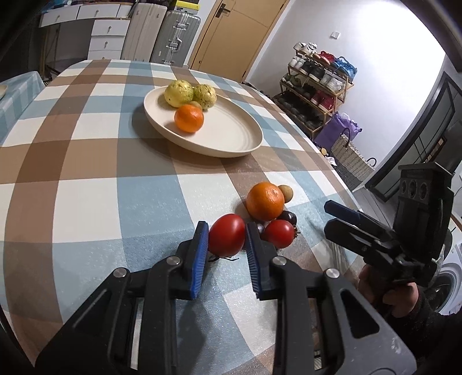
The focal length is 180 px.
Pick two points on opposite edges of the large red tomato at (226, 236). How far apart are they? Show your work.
Real size ≈ 3.3 cm
Edge pixels: (226, 257), (228, 213)
Size in pixels = √((228 - 226)² + (257 - 213)²) = 44 px
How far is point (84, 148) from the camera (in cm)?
15.3
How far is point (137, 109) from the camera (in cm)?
24.1
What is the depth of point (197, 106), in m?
0.262
